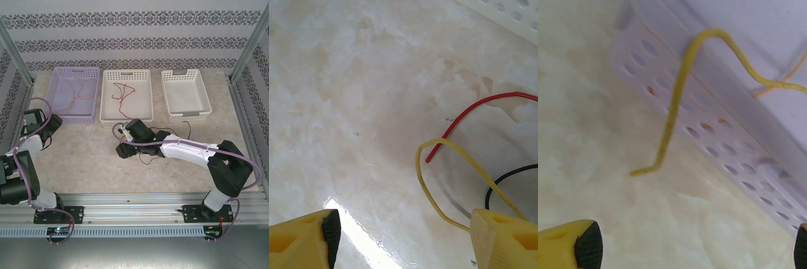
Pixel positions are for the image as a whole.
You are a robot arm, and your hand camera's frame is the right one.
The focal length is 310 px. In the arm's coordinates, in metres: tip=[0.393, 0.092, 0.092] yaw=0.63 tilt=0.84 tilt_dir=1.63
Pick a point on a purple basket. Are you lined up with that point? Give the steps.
Purple basket: pixel (764, 2)
Going straight down, the gripper lands at: (619, 219)
Gap right in the picture ≈ 0.098 m
Gap up in the picture ≈ 0.153 m
Picture right, in the arm's axes = (cos(yaw), sin(yaw)) = (cos(0.63), sin(0.63)) = (0.808, 0.589)
Picture up, in the arm's axes = (-sin(yaw), cos(yaw)) = (-0.589, 0.808)
Move = gap right × picture right + gap up × picture up = 0.098 × (0.808, 0.589) + 0.153 × (-0.589, 0.808) = (-0.011, 0.181) m
Target = tip + move = (0.393, 0.092) + (-0.011, 0.181) = (0.382, 0.273) m
Length of the move = √((-0.011)² + 0.181²) = 0.181 m
Lined up (within 0.02 m)? 0.181 ≥ 0.02, so no
